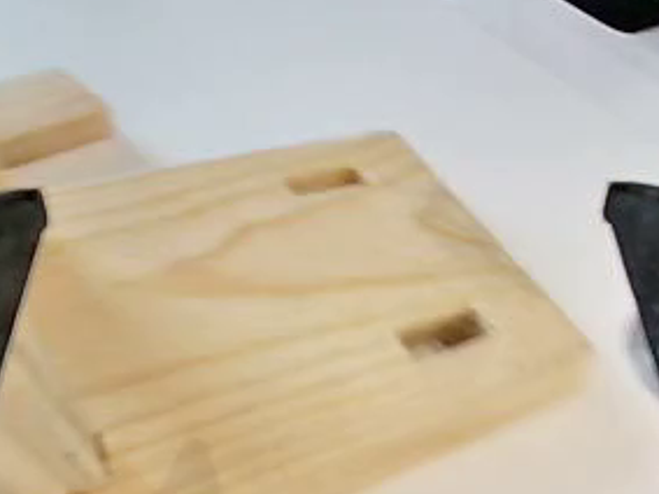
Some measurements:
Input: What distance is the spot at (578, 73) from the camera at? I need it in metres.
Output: Maybe 0.477 metres.
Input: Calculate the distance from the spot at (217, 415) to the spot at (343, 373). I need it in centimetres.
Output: Around 4.1 centimetres.
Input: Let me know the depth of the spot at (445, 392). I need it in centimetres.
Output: I'd estimate 22.6 centimetres.
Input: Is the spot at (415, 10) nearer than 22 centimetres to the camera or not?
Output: nope
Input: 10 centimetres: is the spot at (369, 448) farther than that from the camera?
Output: yep
